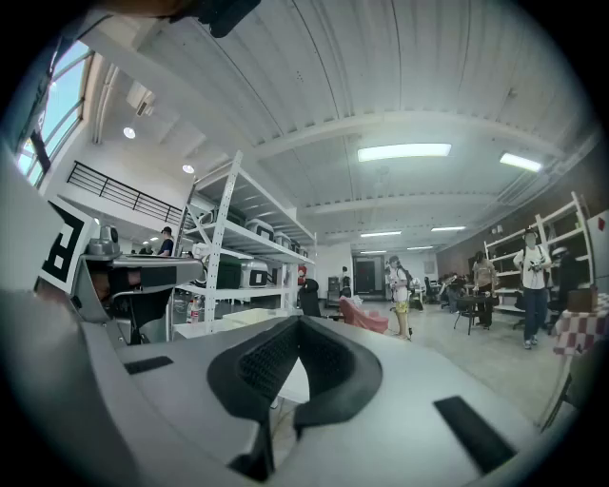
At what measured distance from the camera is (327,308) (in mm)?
5153

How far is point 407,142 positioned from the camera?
4.714 feet

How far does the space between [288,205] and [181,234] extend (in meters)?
2.288

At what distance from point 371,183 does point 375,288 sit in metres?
4.487

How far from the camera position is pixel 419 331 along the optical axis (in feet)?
7.171

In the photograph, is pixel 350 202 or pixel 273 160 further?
pixel 350 202

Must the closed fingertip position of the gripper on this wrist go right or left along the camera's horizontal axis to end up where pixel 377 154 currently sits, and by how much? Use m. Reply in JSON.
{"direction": "right", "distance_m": 0.903}

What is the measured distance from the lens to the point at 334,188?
2.691 metres

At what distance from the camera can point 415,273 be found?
4976 millimetres

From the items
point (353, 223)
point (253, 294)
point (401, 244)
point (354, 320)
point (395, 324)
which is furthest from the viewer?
point (401, 244)

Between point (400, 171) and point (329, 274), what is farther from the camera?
point (329, 274)

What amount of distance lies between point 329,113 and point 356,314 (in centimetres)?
253.5

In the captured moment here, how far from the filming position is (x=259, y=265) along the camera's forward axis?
129.2 centimetres

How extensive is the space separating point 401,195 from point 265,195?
9.598 feet

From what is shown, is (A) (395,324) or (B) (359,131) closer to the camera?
(B) (359,131)

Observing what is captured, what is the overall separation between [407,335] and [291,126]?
3881 millimetres

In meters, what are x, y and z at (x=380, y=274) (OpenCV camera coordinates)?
(3.250, 1.162, 5.355)

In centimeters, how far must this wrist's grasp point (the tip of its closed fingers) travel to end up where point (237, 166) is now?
108.1

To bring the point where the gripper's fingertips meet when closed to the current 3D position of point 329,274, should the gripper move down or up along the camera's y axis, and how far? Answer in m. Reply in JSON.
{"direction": "down", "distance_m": 1.108}

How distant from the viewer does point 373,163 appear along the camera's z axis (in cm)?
193.4

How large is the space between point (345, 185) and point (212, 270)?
2609 mm

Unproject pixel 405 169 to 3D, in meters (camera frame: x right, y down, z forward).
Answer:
(1.774, -1.281, 1.929)

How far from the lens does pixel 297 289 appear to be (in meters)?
1.690

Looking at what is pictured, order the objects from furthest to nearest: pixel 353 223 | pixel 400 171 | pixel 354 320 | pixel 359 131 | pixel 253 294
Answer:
pixel 353 223 > pixel 400 171 > pixel 354 320 > pixel 359 131 > pixel 253 294

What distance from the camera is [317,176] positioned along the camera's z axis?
2366mm

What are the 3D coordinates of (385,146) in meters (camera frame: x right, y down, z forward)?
(0.942, -1.102, 1.256)

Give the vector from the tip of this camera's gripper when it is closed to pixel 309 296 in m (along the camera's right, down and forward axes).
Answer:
(0.127, 0.586, 1.654)
